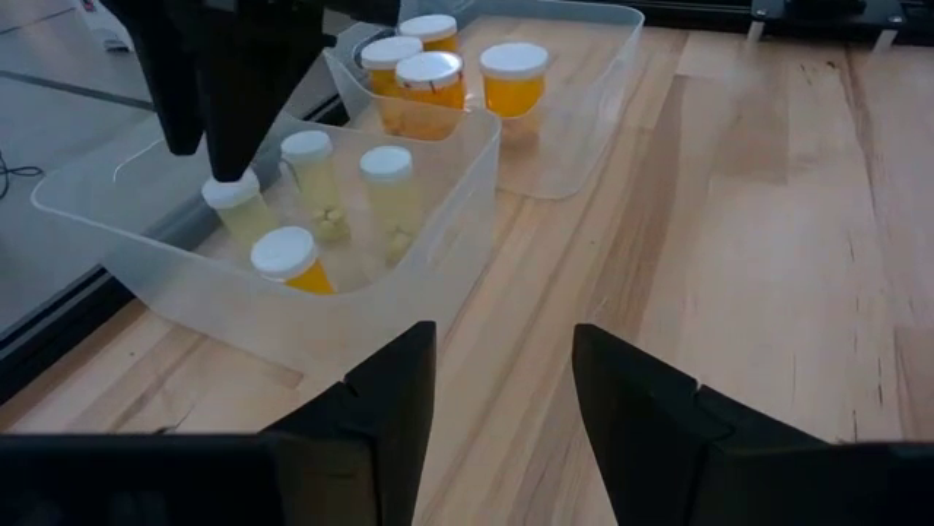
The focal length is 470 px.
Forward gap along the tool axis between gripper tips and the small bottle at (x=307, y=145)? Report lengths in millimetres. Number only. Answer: 167
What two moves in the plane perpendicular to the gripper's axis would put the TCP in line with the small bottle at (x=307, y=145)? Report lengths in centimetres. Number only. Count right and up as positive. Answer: [-9.9, 3.1]
